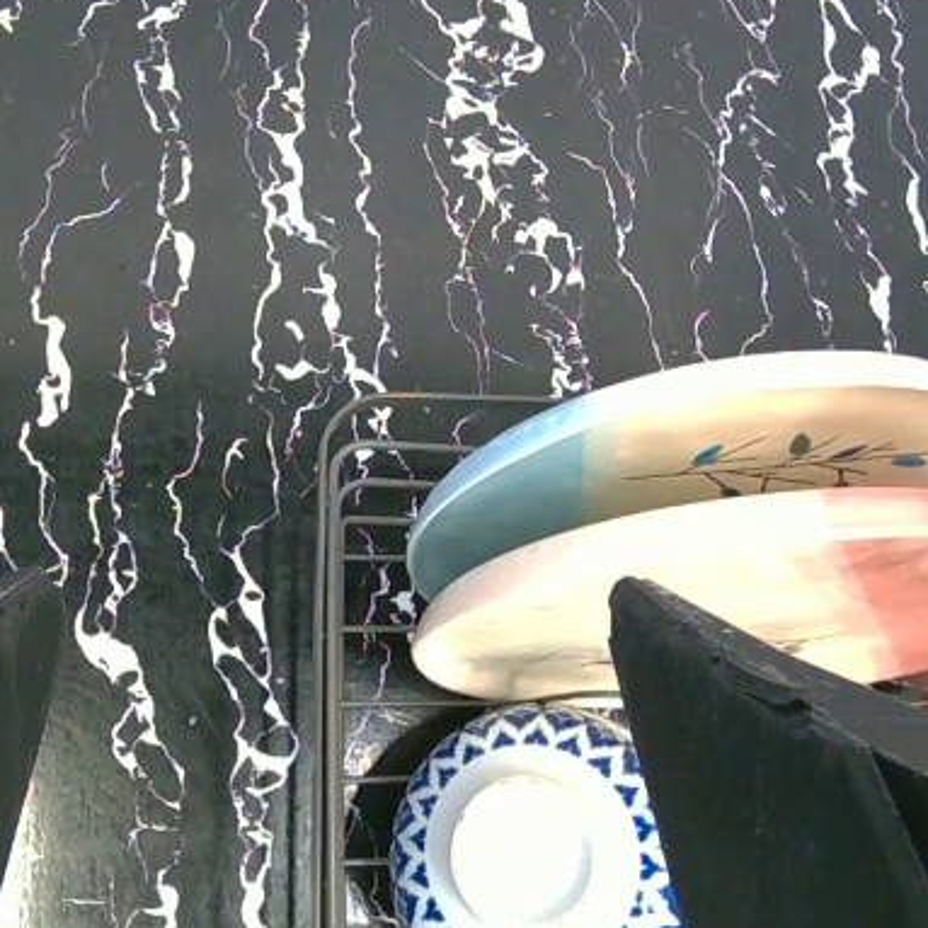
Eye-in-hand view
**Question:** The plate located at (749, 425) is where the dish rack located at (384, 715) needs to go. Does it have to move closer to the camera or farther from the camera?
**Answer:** closer

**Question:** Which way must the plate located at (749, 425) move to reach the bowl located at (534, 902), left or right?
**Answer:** left

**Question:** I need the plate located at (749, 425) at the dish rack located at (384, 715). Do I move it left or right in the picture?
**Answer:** left

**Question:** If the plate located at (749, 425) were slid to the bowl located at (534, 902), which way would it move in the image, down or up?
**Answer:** down

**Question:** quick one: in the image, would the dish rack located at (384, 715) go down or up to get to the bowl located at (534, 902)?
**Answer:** down

